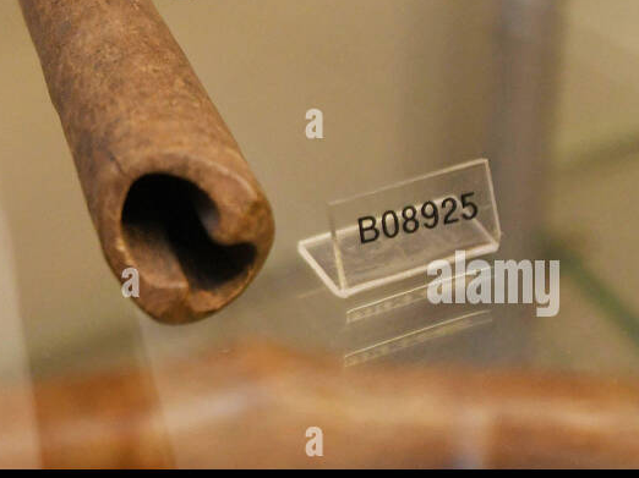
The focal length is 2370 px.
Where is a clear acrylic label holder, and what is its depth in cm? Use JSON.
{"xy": [404, 229], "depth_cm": 50.7}
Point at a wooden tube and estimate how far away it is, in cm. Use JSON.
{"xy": [126, 106], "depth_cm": 39.6}
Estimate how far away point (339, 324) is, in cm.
50.6
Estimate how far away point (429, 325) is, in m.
0.507
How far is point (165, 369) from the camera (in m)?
0.505
